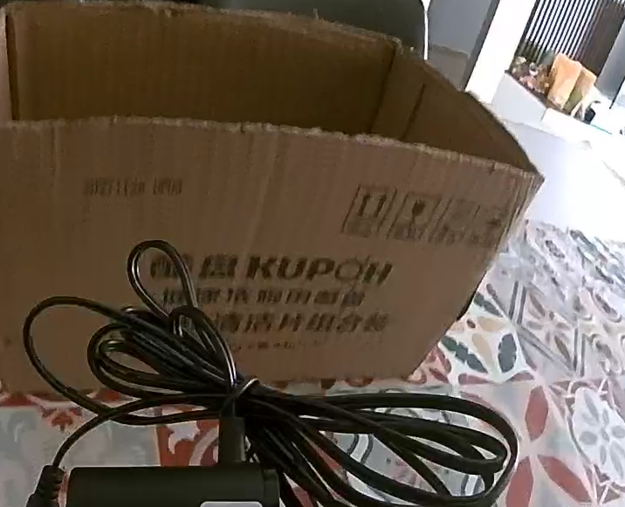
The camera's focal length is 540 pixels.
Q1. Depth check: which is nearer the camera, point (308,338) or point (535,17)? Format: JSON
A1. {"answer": "point (308,338)"}

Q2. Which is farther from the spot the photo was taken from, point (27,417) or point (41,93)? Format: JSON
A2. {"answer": "point (41,93)"}

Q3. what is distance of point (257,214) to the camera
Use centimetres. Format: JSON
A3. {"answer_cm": 19.4}

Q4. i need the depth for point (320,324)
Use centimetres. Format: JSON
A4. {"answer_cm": 25.2}

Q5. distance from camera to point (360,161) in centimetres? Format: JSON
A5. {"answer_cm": 19.1}

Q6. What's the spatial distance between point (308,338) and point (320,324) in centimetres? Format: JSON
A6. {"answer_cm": 1.1}

